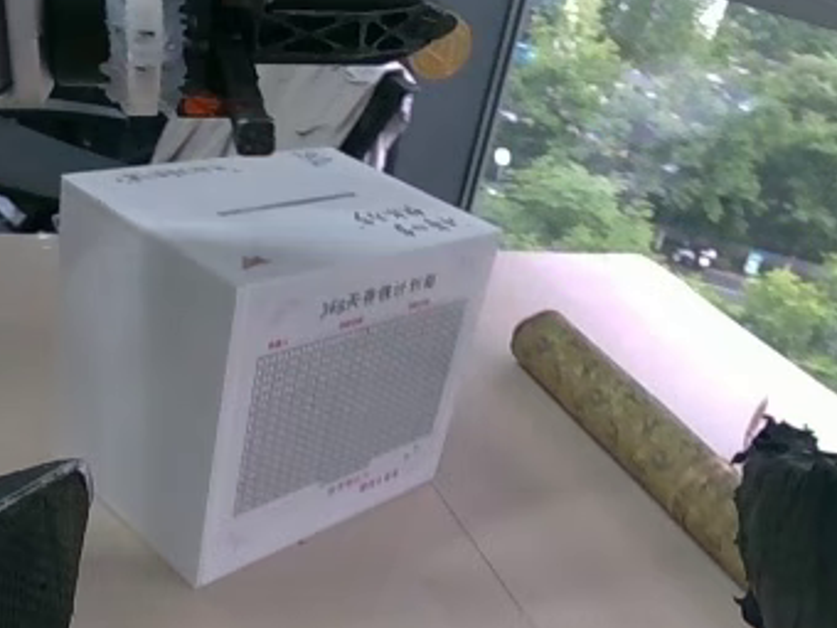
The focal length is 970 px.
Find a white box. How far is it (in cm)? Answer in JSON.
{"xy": [274, 350], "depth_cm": 38.0}
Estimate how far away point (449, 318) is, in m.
0.460
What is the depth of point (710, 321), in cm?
77.2
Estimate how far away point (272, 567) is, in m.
0.430
